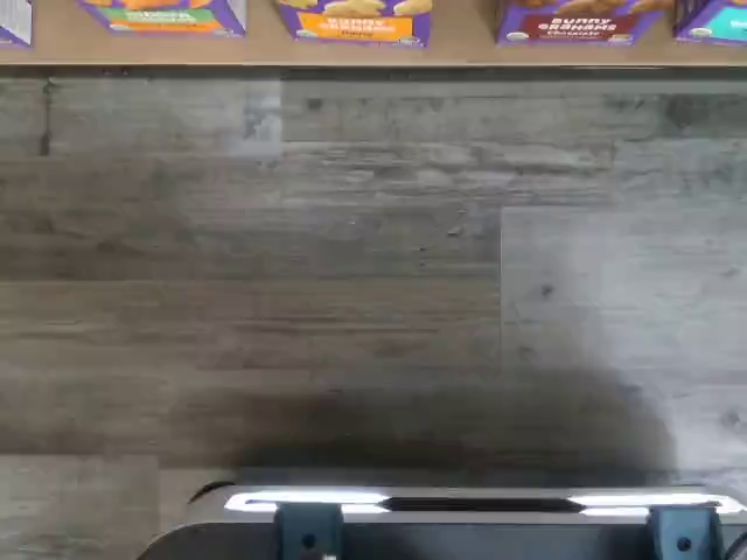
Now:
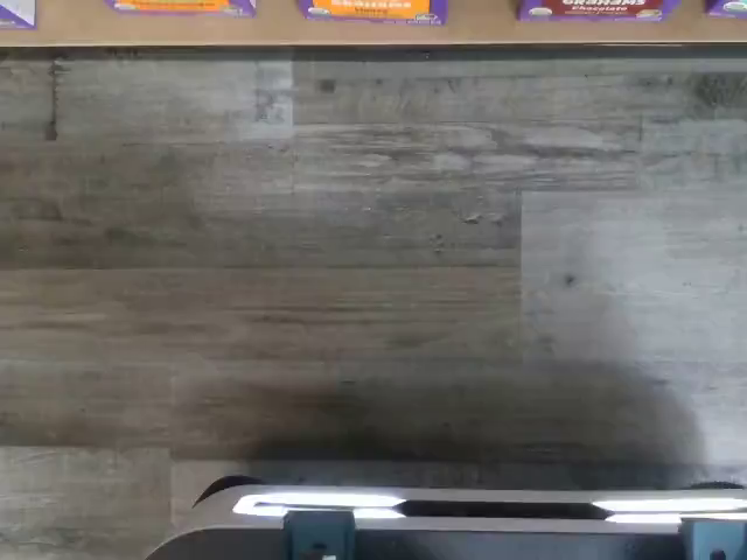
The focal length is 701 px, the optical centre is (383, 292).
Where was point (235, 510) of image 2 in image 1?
[227, 506]
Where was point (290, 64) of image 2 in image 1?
[278, 84]
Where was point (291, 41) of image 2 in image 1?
[280, 62]
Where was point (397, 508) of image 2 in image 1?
[382, 503]
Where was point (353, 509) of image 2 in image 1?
[340, 504]
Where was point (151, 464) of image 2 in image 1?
[140, 472]
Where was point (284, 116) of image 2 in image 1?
[272, 133]
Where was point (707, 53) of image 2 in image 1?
[676, 75]
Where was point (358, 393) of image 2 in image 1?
[344, 401]
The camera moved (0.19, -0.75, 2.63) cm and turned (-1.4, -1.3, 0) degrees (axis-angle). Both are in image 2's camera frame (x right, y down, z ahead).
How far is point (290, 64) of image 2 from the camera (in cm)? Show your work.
Same point in image 1: (278, 84)
Lens distortion: small
With the camera's turn undone = (278, 84) rotated by (1.4, 1.3, 0) degrees = (293, 66)
Disparity in x = 293 − 290 = 3 px, too small to triangulate
Depth ≈ 76.7 cm
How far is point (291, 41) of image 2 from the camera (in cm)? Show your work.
Same point in image 1: (280, 62)
Lens distortion: small
With the camera's turn undone = (280, 62) rotated by (1.4, 1.3, 0) degrees = (295, 44)
Disparity in x = 295 − 291 = 4 px, too small to triangulate
Depth ≈ 69.8 cm
